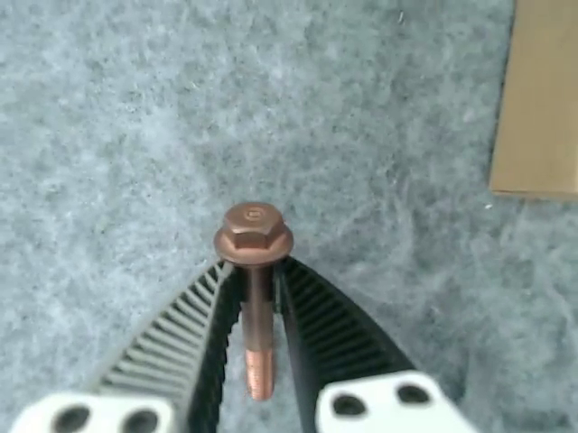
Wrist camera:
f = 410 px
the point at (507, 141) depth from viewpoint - 5.1 in
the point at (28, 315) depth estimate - 5.3 in
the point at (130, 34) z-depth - 5.1 in
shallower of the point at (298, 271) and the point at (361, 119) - The point at (298, 271)
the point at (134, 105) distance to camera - 5.2 in
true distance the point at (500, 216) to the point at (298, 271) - 2.9 in
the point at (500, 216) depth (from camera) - 5.4 in
